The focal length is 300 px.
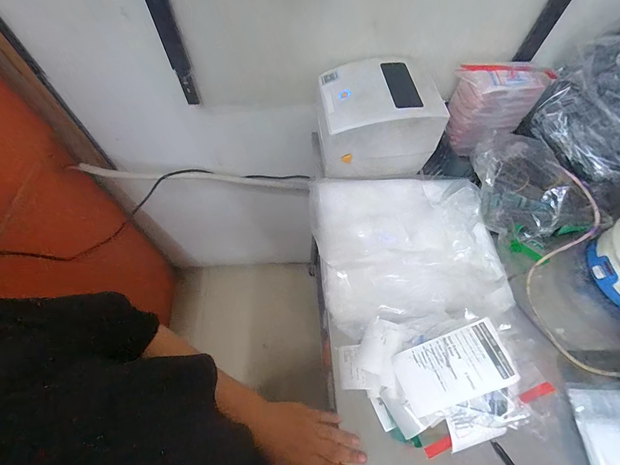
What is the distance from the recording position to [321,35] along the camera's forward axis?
628 mm

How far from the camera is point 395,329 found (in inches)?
17.91

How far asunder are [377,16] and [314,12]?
12.6 cm

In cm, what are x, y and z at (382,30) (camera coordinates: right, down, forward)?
(14.9, -41.9, 61.3)

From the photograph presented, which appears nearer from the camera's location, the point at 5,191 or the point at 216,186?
the point at 5,191

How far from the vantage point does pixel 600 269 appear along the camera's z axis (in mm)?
522

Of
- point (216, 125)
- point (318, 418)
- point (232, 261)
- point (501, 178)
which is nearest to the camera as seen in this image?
point (318, 418)

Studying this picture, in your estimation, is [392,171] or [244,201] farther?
[244,201]

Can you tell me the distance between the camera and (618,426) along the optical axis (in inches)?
16.27

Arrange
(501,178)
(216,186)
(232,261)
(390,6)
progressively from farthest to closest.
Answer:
1. (232,261)
2. (216,186)
3. (390,6)
4. (501,178)

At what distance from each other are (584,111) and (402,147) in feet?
1.07

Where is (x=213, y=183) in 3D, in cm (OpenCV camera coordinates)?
(-29.4, -14.9, 90.1)

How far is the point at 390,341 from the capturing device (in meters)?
0.44

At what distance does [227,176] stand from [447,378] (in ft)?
2.45

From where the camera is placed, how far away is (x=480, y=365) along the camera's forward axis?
38.0cm

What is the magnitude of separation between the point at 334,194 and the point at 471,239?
0.828 ft

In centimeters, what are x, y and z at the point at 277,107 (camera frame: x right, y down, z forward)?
(-8.2, -31.1, 73.7)

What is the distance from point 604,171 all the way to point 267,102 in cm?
72.3

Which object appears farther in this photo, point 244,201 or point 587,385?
point 244,201

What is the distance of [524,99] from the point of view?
0.55 meters

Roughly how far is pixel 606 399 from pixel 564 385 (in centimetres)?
4.8

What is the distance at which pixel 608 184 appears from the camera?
533mm

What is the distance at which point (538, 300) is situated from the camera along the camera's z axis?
60.7cm
